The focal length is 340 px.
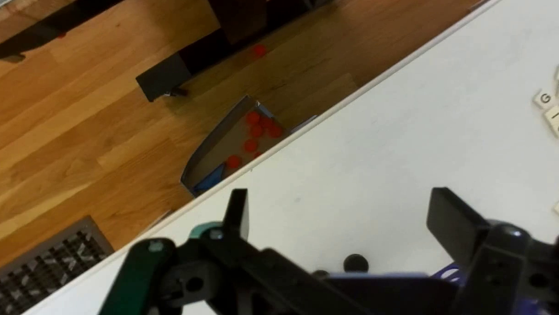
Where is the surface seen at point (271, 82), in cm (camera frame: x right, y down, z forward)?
(-2.4, -22.8, 102.7)

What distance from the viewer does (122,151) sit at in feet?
3.473

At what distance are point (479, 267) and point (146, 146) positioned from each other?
107.5cm

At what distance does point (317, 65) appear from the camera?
3.355ft

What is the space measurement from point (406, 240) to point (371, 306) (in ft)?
1.248

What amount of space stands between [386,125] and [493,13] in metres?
0.178

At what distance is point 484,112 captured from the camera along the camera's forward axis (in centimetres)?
41.3

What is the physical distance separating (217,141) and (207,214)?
1.432 feet

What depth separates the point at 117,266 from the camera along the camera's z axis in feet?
1.390

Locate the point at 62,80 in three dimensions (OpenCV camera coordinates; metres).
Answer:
(-0.667, -0.236, 1.035)

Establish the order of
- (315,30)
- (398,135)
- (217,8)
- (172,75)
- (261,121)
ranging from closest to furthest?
(398,135), (217,8), (261,121), (172,75), (315,30)

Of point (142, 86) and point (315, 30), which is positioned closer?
point (142, 86)

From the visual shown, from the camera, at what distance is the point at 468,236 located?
12.8 centimetres

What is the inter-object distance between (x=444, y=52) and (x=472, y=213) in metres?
0.334

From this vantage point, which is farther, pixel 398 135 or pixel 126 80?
pixel 126 80

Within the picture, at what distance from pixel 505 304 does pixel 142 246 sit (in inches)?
3.87

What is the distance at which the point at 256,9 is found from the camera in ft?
2.185

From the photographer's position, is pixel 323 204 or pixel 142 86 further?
pixel 142 86

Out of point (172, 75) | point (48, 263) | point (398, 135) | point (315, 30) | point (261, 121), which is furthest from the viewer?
point (48, 263)

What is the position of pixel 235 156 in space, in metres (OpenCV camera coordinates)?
(-0.109, -0.002, 0.838)

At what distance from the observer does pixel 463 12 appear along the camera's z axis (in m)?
1.011

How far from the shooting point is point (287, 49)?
1015 mm

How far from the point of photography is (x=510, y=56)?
1.330ft
